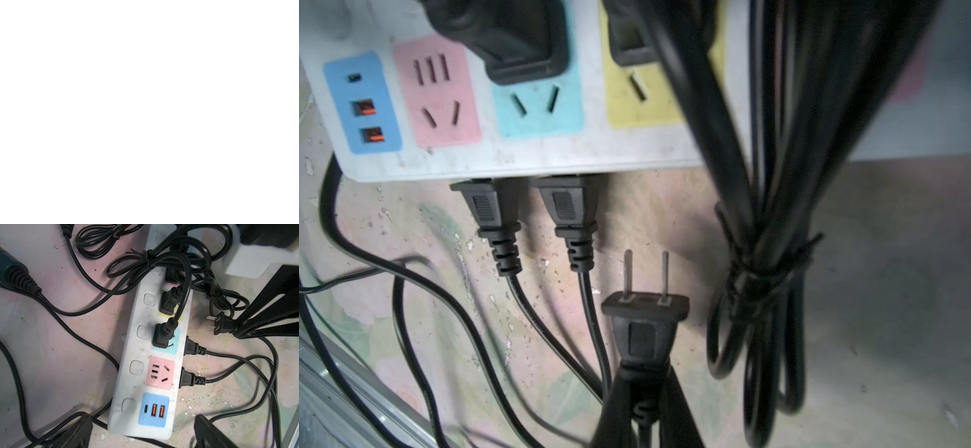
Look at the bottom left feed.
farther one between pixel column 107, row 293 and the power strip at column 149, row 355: pixel column 107, row 293
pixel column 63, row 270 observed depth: 0.179 metres
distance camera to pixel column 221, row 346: 0.211 metres
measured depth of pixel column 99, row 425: 0.153 metres
